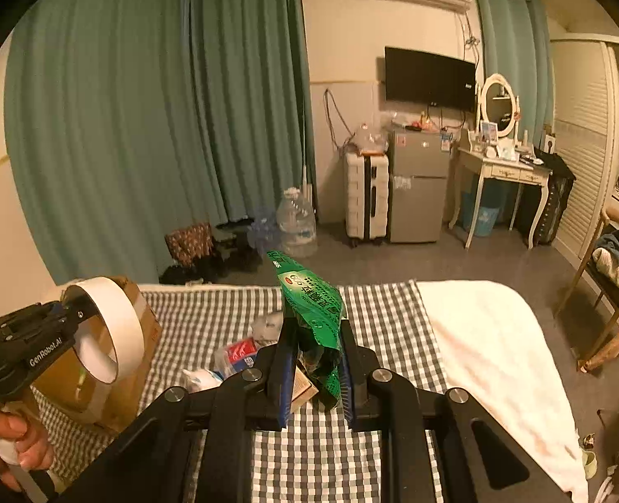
How far does the red-and-white packet near (238, 353) sit from the tan box near (304, 388)?
Answer:
0.12m
For my depth test, please say which of the green foil packet near (312, 301) and the red-and-white packet near (238, 353) is the farther object.
Answer:
the red-and-white packet
How far does the tan box near (304, 388) lie from the point of view of this shot?
Answer:
0.31m
Where along the depth axis is the tape roll near (118, 314), counting from the camera?
Answer:
0.13m
Pick the nearer of the checked cloth near (316, 458) and the white blanket near (490, 347).
Answer:
the checked cloth
Is it the case that pixel (152, 131) lies farther from the camera than pixel (322, 242)?
Answer:
no
